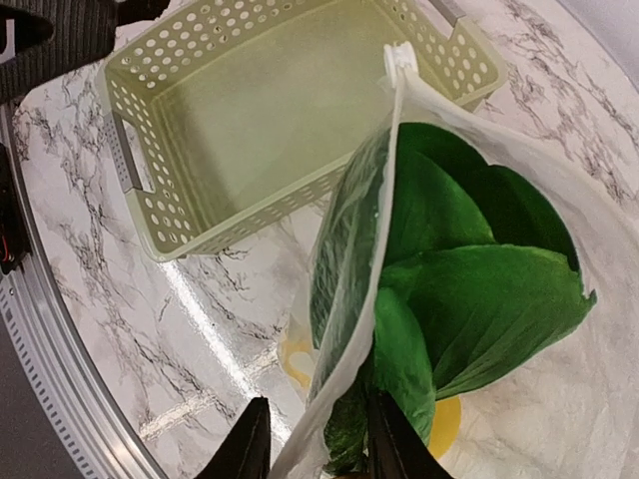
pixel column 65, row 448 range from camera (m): 0.30
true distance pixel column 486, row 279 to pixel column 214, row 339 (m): 0.26
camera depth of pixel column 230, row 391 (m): 0.29
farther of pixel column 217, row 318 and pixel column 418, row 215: pixel column 217, row 318
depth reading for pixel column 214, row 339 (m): 0.29
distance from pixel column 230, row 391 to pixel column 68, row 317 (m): 0.21
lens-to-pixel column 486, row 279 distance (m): 0.09
